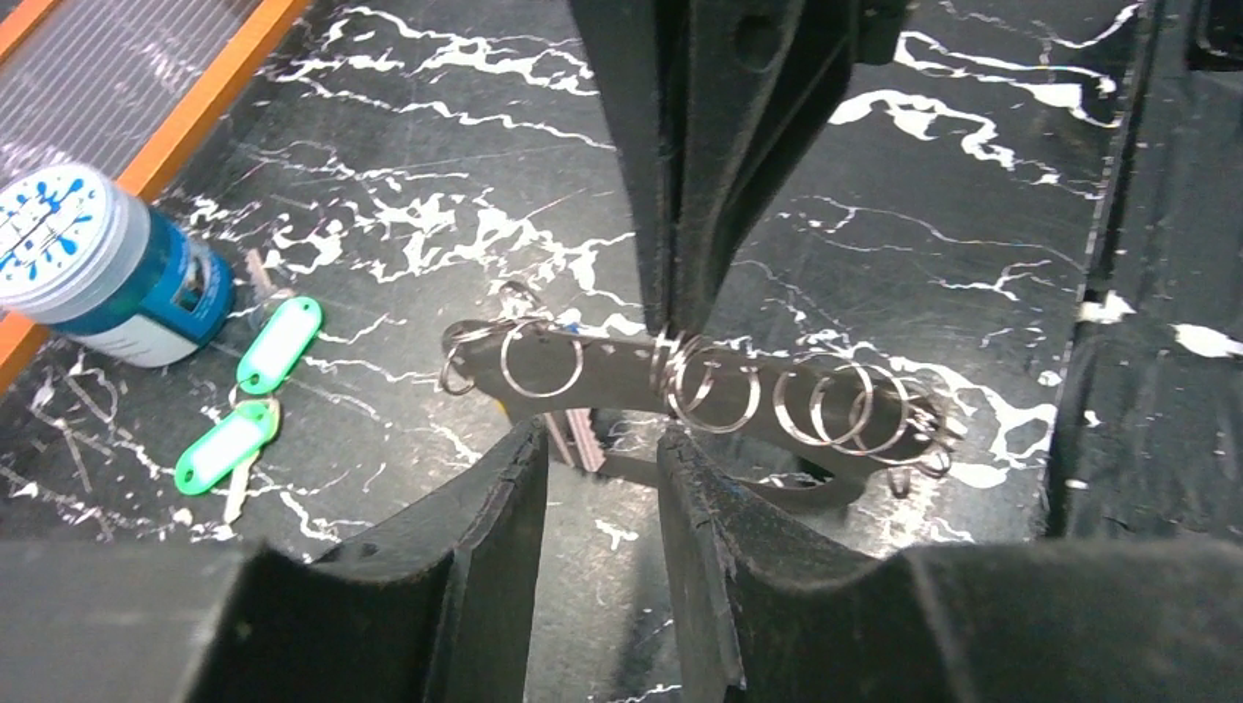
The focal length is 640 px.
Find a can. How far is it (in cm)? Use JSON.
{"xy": [110, 277], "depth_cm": 24.4}
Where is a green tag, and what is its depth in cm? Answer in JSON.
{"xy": [282, 340], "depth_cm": 28.5}
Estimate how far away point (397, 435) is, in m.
0.263
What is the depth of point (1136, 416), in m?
0.224
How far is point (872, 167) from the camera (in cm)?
27.6
